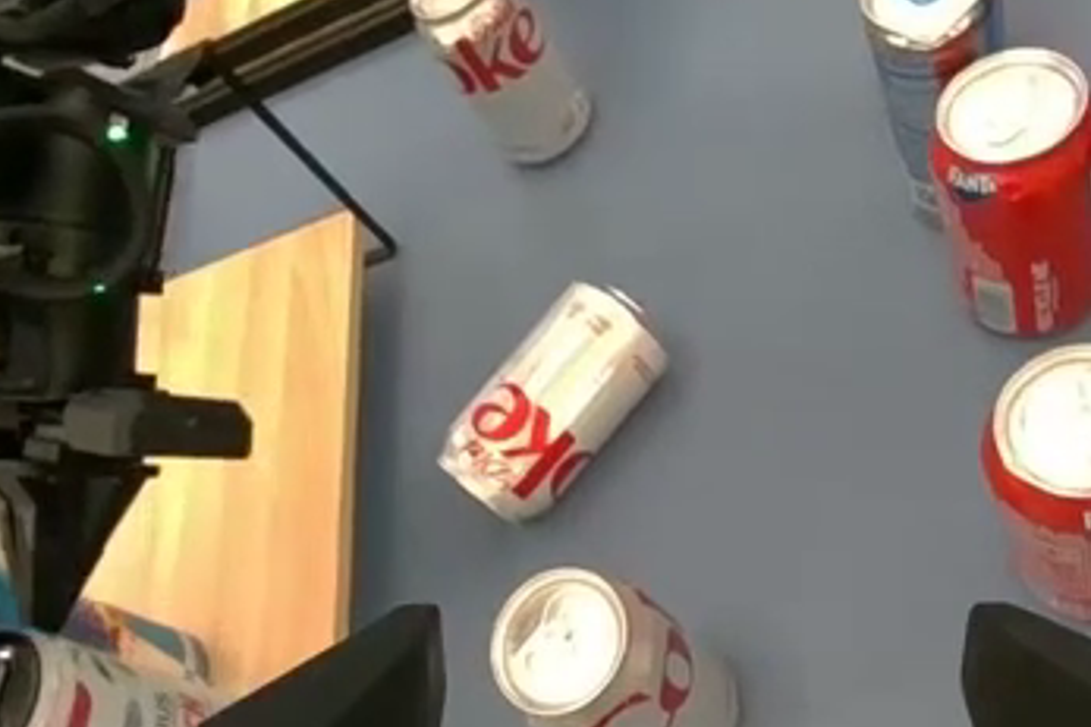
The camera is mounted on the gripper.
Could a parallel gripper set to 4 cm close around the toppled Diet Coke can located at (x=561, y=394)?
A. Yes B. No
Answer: B
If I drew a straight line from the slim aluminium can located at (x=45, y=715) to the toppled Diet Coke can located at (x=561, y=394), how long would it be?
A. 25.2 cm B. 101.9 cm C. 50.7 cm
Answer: A
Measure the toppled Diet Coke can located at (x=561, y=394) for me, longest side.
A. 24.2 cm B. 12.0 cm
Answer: B
